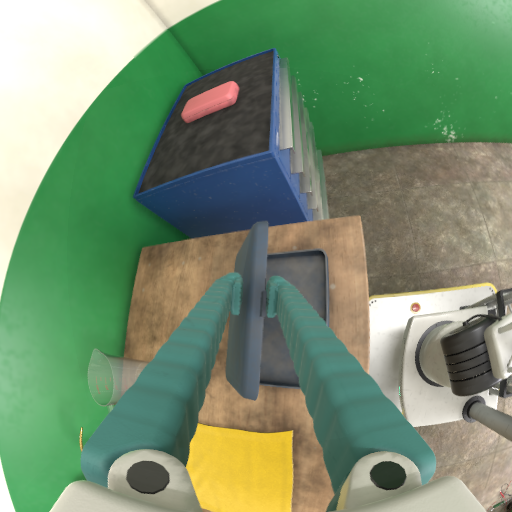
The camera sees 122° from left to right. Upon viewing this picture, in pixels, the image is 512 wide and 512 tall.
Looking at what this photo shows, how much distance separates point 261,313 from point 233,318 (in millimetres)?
120

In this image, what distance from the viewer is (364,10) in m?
0.603

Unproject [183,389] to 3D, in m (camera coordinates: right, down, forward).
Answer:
(-0.026, 0.048, 0.074)

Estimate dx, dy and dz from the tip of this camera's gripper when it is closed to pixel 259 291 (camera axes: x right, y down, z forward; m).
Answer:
(0.007, -0.003, 0.003)

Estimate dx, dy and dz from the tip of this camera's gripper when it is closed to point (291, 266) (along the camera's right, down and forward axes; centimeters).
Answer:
(7.1, -2.7, 16.4)

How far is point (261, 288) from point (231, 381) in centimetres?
15.6

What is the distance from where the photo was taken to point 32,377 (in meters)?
0.319

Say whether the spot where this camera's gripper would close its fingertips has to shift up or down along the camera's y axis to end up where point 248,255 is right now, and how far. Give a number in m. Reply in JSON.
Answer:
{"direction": "up", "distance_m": 0.048}

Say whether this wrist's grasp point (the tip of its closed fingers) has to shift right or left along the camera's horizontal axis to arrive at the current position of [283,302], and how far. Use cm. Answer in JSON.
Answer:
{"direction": "right", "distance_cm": 2.8}

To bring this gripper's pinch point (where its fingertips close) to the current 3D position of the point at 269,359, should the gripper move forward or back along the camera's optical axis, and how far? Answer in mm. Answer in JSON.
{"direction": "forward", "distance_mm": 115}

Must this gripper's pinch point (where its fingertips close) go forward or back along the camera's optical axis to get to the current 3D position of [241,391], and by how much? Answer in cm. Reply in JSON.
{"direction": "back", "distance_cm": 3.6}

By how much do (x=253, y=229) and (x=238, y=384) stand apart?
21.3 cm

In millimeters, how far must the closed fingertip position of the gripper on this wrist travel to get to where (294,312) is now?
123

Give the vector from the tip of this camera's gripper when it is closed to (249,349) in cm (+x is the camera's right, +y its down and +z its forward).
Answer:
(-0.5, 6.5, -2.3)

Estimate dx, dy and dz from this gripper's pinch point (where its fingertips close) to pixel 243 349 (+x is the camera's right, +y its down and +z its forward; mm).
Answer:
(-13, 69, -16)

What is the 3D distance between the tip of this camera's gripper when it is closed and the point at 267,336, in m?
0.170

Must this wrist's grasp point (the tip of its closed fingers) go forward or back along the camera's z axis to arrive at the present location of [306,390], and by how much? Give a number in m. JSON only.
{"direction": "back", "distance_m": 0.187}

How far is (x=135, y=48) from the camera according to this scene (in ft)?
2.005

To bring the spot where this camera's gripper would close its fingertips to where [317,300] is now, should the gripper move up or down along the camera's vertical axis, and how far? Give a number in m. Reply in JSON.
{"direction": "down", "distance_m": 0.032}

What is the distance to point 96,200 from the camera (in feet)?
1.797
